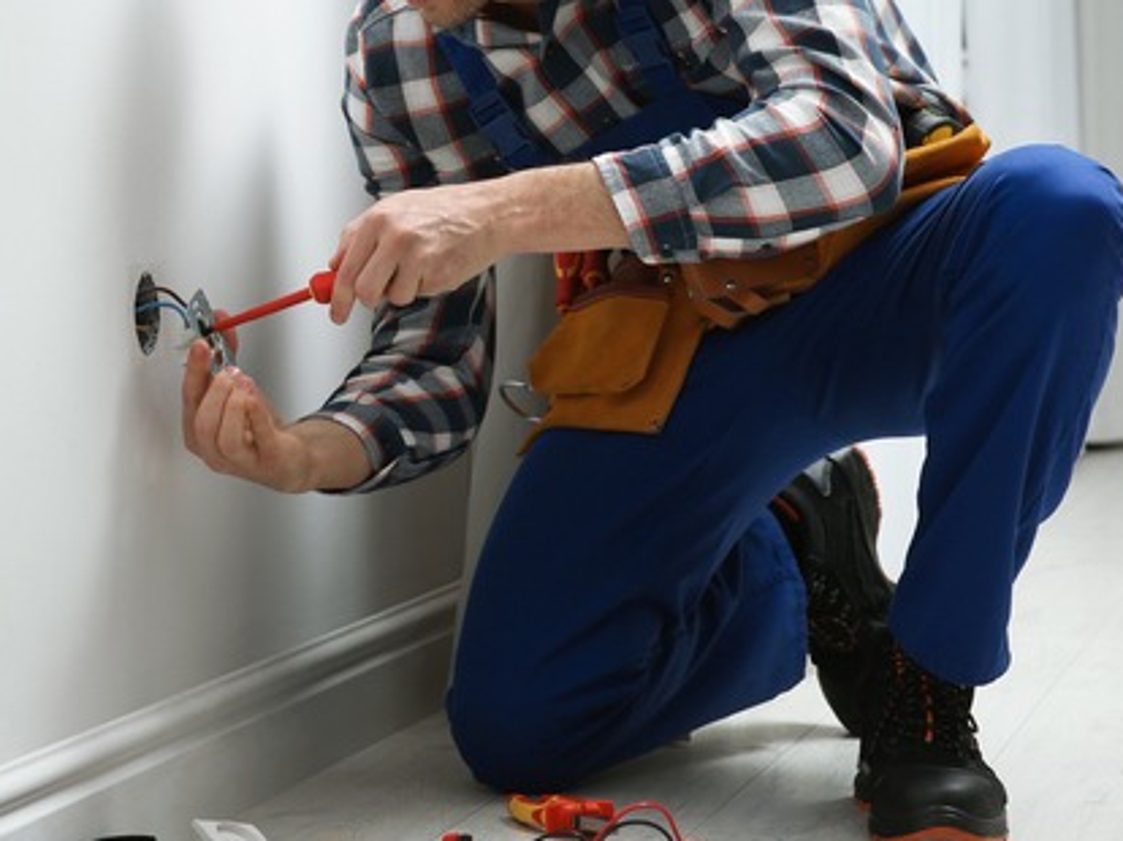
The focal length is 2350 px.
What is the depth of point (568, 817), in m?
1.631
